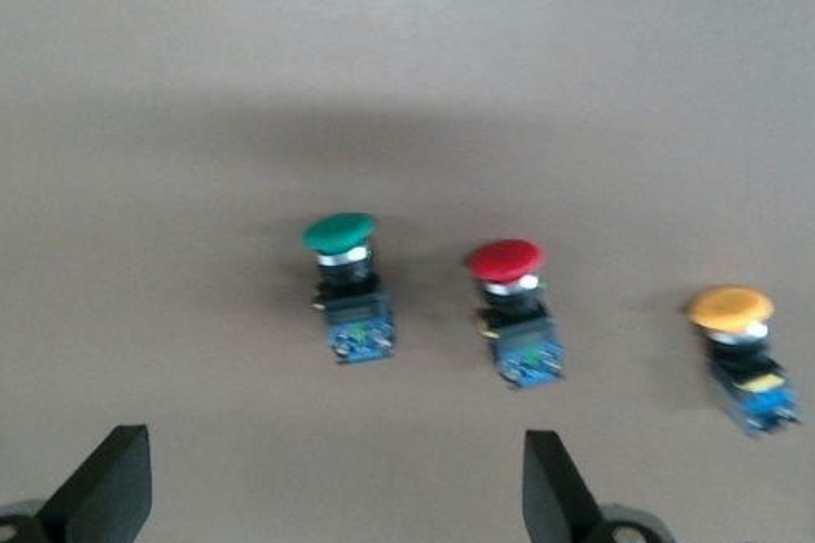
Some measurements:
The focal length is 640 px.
**Question:** Looking at the gripper, is the orange-capped button @ <739, 352> off to its left or its right?
**Answer:** right

**Question:** How far must the end effector move forward until its tips are level with the orange-capped button @ <739, 352>? Answer in meters.
**Answer:** 0.186

**Question:** How far off are the gripper fingertips from the red button @ <513, 307>? Answer in meters.
**Answer:** 0.202

